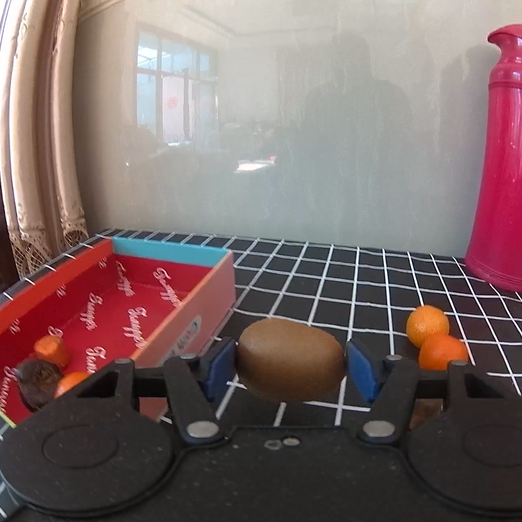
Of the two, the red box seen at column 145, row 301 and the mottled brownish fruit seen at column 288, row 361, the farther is the red box.
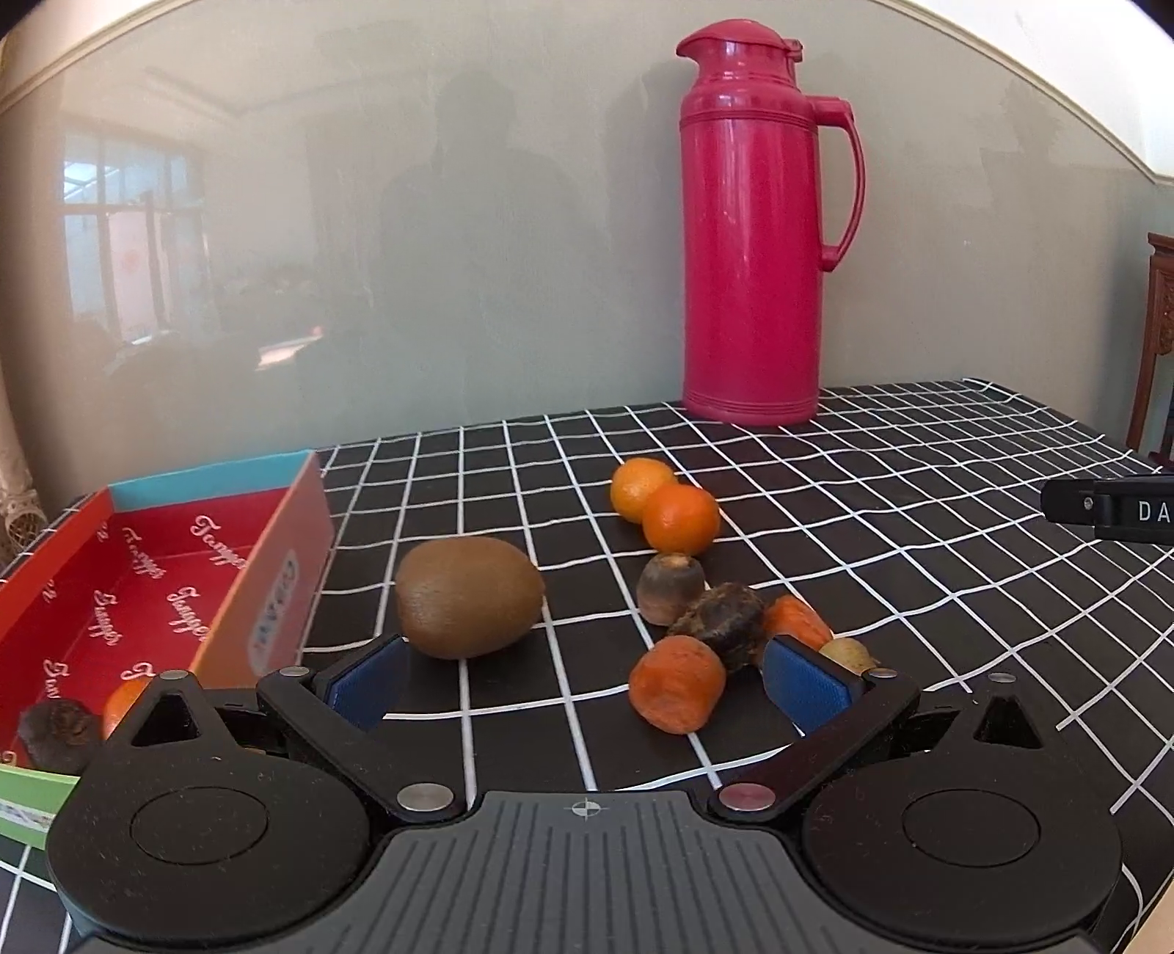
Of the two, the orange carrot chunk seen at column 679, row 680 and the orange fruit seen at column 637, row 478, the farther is the orange fruit.
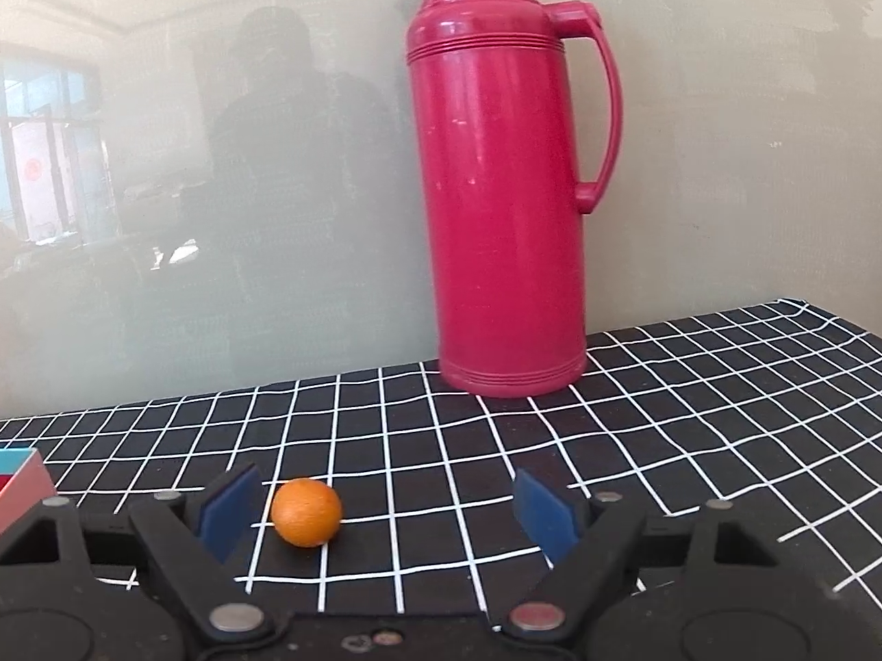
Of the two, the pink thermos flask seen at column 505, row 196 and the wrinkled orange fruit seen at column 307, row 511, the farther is the pink thermos flask.
